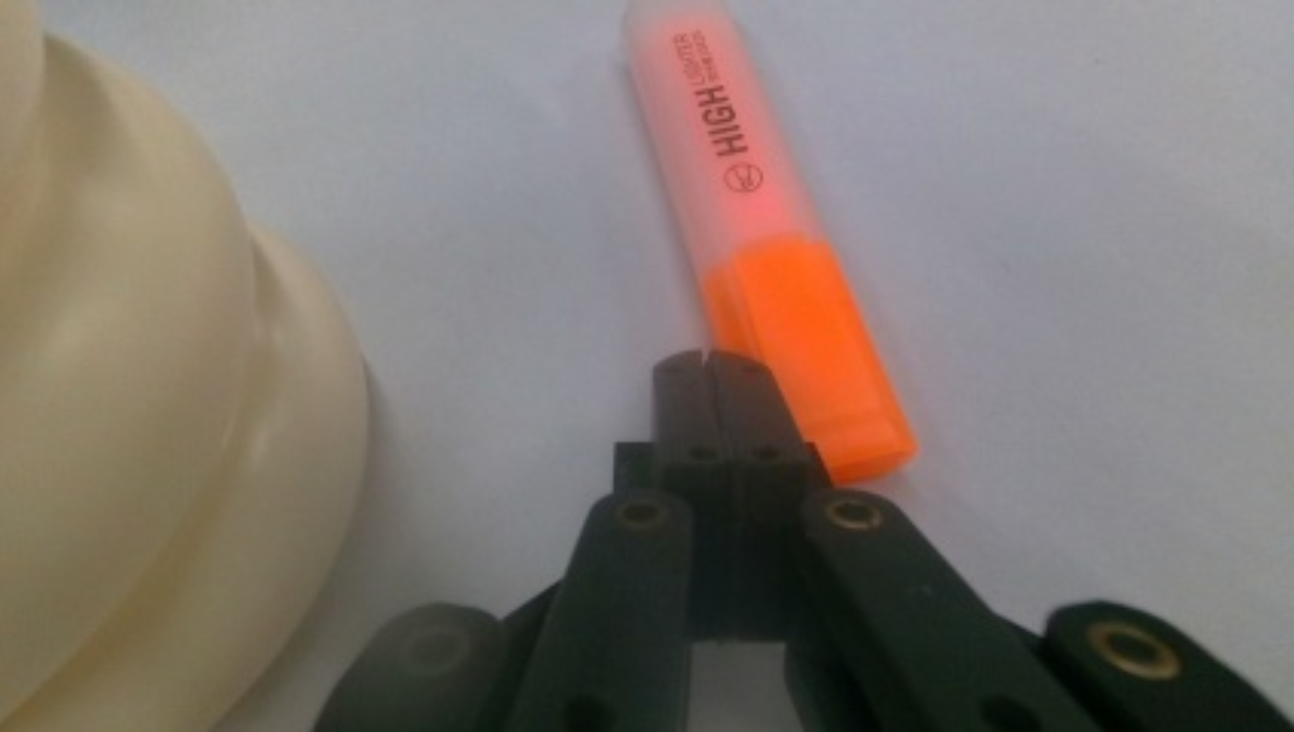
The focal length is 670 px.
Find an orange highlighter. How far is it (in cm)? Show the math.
Pixel: (749, 196)
Edges: (693, 266), (814, 214)
Apparent span = sqrt((814 - 693)**2 + (266 - 214)**2) = 132 px
Physical span ~ 2.5 cm
Distance = focal length * physical span / apparent span = 670 * 2.5 / 132 = 12.7 cm
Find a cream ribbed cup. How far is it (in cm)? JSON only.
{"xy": [138, 379], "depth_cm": 6.3}
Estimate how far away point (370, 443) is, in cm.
11.9
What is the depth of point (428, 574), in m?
0.107
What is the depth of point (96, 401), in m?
0.060
